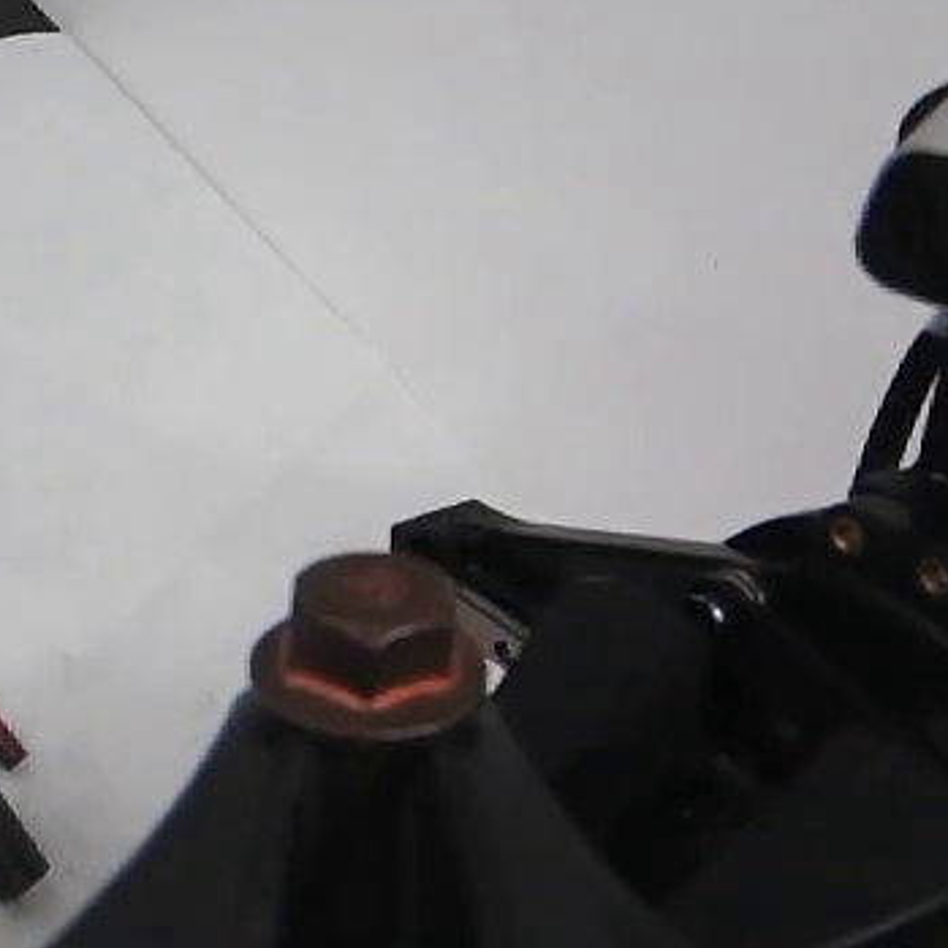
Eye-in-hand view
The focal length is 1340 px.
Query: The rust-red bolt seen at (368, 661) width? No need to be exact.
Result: 0.02 meters
